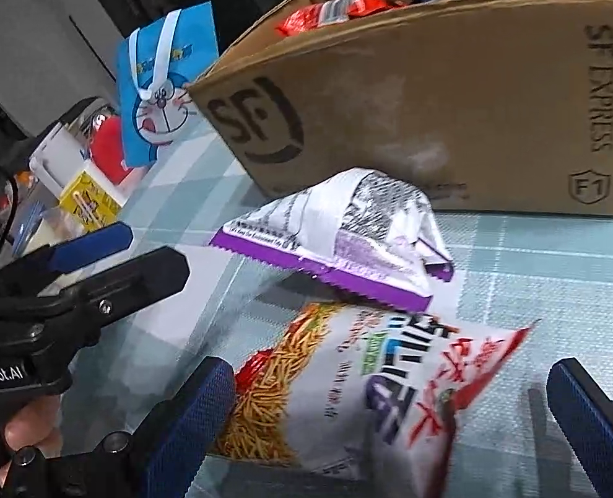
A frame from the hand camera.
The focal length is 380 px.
The distance from the camera to the white noodle-stick packet at (x=361, y=398) comes out to 10.0 centimetres.
The distance from the camera to point (x=340, y=375) comes out to 10.8 centimetres.
The distance from the camera to point (x=100, y=223) comes out to 59.4 centimetres.
The distance from the camera to point (x=130, y=49) comes out to 58.7 centimetres.
The distance from the camera to point (x=333, y=257) comes out to 13.3 centimetres.
